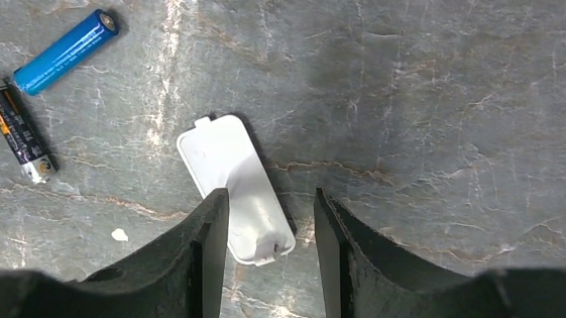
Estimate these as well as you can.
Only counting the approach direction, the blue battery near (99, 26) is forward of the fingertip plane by 3.4 cm.
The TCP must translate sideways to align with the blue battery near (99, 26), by 5.6 cm to the left.
